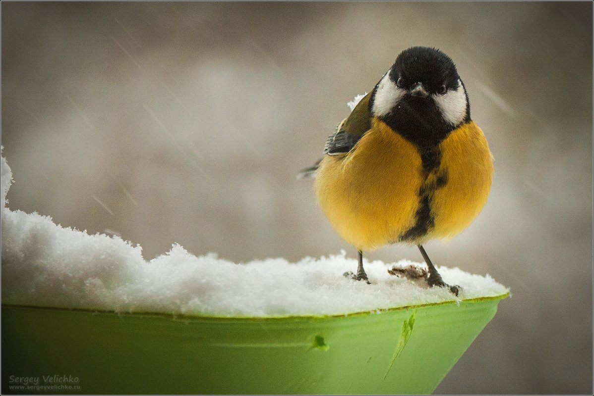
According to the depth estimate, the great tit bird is 18 cm from the camera.
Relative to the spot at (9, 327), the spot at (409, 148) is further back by 5 cm.
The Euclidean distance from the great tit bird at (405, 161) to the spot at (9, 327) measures 12 cm.
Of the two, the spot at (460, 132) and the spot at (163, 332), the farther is the spot at (460, 132).
